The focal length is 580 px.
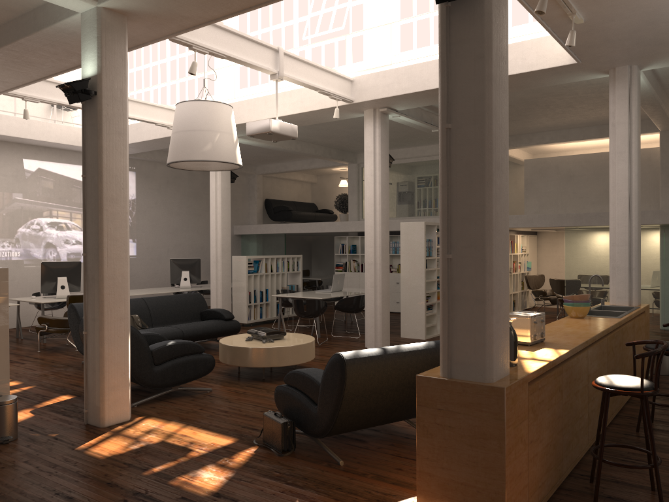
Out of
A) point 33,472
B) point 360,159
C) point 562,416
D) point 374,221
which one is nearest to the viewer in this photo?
point 562,416

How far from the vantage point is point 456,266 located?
4.22 metres

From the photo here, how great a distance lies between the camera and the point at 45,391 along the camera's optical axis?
8648mm

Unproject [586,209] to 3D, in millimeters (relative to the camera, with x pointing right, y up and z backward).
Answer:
(7018, 1156, -16144)

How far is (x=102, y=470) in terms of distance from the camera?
5.58m

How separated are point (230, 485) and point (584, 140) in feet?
46.3

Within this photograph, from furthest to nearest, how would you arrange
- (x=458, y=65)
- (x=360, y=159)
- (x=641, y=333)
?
(x=360, y=159)
(x=641, y=333)
(x=458, y=65)

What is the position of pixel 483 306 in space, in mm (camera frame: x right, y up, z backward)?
(1053, -396, -4103)

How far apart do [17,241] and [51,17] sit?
9.98 meters

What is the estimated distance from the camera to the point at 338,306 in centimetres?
1373

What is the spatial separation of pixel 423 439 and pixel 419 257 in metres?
9.17

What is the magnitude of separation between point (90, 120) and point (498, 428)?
5740 mm

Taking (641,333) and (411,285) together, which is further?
(411,285)

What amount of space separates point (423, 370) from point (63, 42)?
6.58 m

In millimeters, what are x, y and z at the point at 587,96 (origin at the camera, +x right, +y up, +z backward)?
(5409, 3310, -12412)

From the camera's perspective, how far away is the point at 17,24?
7961 mm

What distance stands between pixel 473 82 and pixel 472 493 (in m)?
2.92

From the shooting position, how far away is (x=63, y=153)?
54.9ft

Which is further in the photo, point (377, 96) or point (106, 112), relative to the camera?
point (377, 96)

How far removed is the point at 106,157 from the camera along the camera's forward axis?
691 centimetres

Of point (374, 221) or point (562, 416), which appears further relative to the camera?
point (374, 221)

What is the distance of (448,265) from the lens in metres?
4.22

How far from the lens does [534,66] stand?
9.41 m
